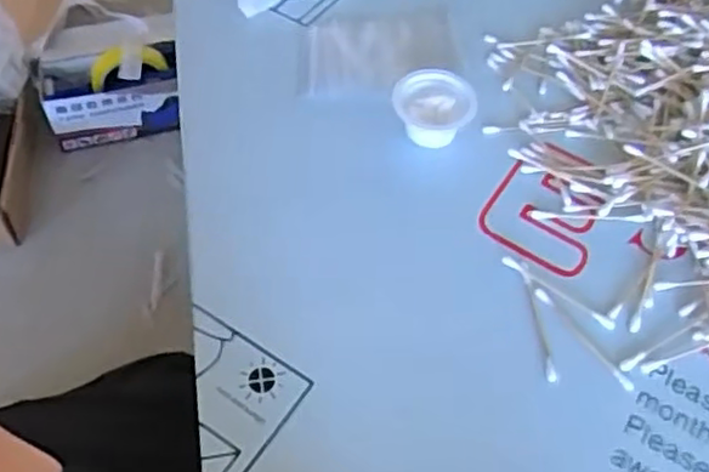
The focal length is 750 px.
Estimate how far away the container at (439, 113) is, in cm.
50.2
